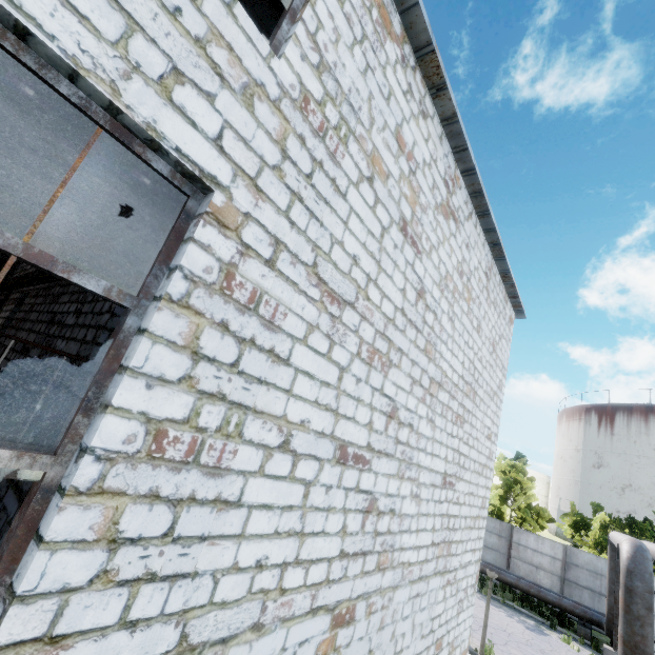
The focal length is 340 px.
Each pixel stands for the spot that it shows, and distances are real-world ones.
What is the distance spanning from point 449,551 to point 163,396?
286 inches

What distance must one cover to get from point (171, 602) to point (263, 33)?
698 cm

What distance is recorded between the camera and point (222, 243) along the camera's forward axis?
105 inches

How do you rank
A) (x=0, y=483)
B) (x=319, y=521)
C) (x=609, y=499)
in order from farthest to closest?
(x=609, y=499), (x=0, y=483), (x=319, y=521)

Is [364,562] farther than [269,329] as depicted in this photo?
Yes

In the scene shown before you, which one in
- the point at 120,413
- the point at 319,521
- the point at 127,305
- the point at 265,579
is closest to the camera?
the point at 120,413

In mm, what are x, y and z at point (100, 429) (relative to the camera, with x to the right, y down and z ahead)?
(-1383, 620, 2064)

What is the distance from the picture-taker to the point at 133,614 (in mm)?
2242

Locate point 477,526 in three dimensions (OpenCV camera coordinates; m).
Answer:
(3.87, 5.11, 8.60)

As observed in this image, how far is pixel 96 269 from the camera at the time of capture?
21.7 feet

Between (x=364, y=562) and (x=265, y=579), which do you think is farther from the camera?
(x=364, y=562)

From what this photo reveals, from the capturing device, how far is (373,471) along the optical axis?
454 centimetres

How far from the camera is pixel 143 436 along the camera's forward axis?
7.41 feet

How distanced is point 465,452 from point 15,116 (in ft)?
28.4

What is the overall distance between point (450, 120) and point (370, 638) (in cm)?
808

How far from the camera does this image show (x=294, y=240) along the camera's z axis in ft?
10.7

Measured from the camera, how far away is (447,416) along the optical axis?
6.62 m

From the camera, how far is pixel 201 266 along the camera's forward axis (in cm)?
254

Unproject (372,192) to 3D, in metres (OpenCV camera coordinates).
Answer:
(0.57, -1.72, 4.28)

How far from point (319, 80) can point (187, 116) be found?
1.72 metres

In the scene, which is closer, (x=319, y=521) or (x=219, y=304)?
(x=219, y=304)

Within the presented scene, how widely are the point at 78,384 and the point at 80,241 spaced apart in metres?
6.00

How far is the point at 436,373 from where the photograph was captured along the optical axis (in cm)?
612
